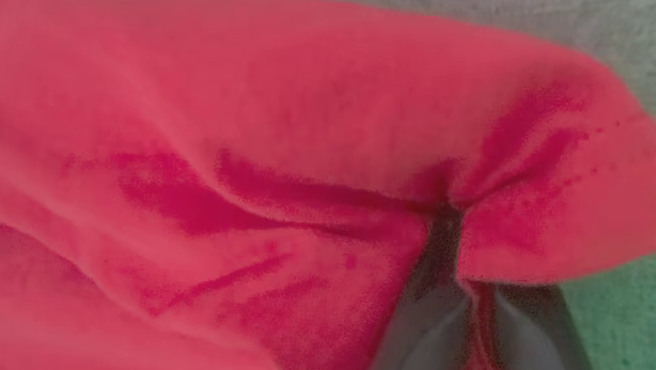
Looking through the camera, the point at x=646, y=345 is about 8.0 cm away.
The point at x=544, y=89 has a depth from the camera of 6.9 cm.
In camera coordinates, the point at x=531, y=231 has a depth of 7.3 cm.
